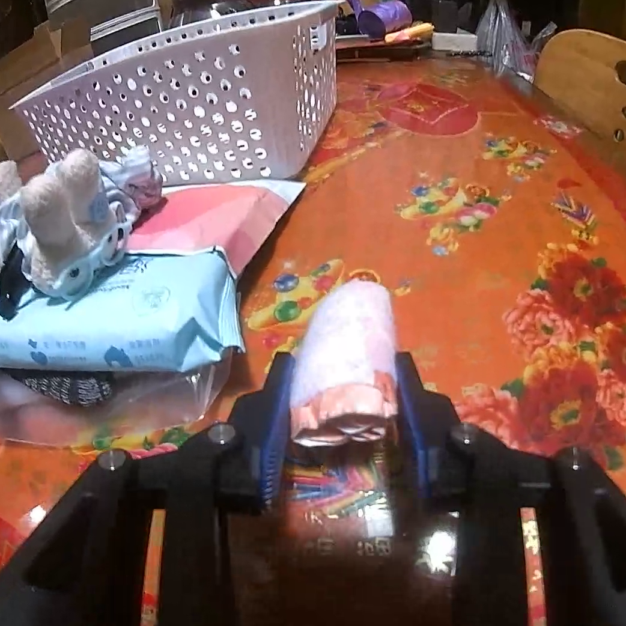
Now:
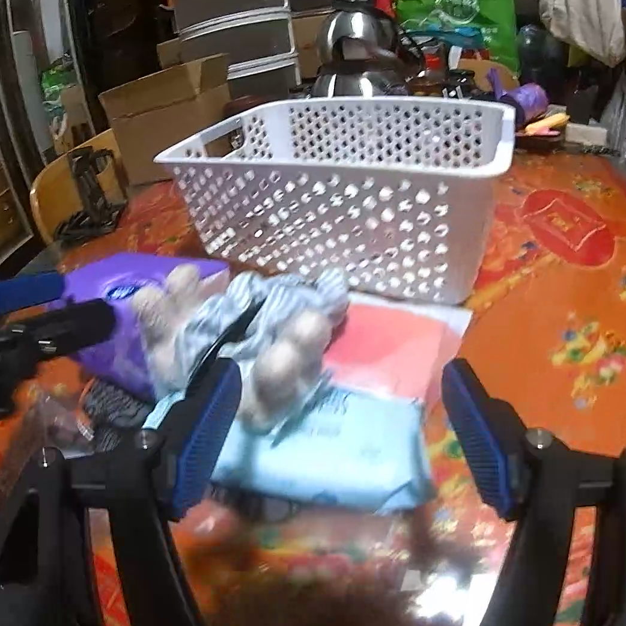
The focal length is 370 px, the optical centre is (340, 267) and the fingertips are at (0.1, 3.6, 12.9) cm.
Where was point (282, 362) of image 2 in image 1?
[40, 193]
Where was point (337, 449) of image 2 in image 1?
[124, 300]
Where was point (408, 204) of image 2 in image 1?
[208, 75]
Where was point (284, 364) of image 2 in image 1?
[43, 195]
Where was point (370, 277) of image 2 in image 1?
[196, 166]
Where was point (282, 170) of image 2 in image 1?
[100, 75]
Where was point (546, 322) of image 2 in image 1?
[394, 182]
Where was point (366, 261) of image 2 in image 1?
[187, 149]
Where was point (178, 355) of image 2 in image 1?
out of view
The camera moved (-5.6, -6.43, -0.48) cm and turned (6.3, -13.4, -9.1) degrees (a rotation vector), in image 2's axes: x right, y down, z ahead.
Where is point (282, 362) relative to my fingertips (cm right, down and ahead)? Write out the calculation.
Match in image 1: (40, 193)
Lens distortion: too large to triangulate
Depth by eye ≈ 12.7 cm
Right of the camera = (x - centre x) · depth / focal length = (282 - 340) · 12.7 / 370 = -2.0 cm
Down from the camera = (y - centre y) · depth / focal length = (362 - 267) · 12.7 / 370 = 3.3 cm
Offset = (right, down, depth) - fingertips = (-2.0, 3.3, 12.7) - (0.1, 3.6, 12.9) = (-2.1, -0.3, -0.2) cm
Between the fingers? maybe
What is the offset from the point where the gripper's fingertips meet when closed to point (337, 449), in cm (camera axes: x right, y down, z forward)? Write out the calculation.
Match in image 1: (124, 300)
Lens distortion: too large to triangulate
Depth by eye ≈ 15.1 cm
Right of the camera ≈ -0.1 cm
Down from the camera ≈ 8.1 cm
Offset = (right, down, depth) - fingertips = (-0.1, 8.1, 15.1) - (0.1, 3.6, 12.9) = (-0.2, 4.5, 2.2) cm
Between the fingers? no
